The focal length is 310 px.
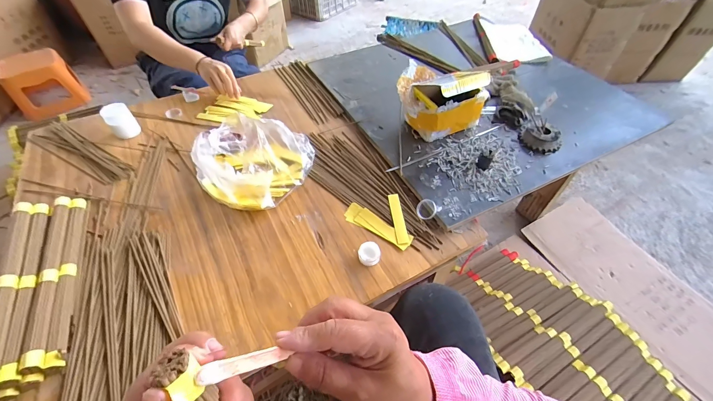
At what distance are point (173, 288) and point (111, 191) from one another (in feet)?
0.94

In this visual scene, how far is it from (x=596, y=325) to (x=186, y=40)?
142.8 cm

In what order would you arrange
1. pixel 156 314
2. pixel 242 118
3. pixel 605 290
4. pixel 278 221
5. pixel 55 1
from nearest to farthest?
pixel 156 314 < pixel 278 221 < pixel 242 118 < pixel 605 290 < pixel 55 1

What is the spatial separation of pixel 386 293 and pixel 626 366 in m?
0.63

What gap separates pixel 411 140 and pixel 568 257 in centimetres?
75.1

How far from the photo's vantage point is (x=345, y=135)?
0.75 metres

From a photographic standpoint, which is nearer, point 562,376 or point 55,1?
point 562,376

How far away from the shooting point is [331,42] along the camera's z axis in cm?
198.4

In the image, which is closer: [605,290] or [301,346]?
[301,346]

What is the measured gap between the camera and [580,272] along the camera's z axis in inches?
38.46

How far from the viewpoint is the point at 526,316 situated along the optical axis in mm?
757

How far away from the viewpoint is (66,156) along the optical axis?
0.69 m

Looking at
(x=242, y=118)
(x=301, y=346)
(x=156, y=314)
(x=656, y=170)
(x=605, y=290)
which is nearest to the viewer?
(x=301, y=346)

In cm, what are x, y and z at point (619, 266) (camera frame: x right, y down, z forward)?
(81.6, 20.4, 96.8)

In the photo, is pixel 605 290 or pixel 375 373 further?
pixel 605 290

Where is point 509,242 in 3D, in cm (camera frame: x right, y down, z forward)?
(50.8, 13.9, 103.8)

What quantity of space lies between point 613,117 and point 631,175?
2.178ft

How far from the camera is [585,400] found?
64.6cm

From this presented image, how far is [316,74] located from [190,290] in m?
0.66

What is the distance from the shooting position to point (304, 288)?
1.666 ft

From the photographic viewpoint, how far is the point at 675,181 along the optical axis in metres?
1.23

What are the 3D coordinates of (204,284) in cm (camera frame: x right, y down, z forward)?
(-24.9, 13.8, 51.2)

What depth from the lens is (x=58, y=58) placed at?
1.48 meters
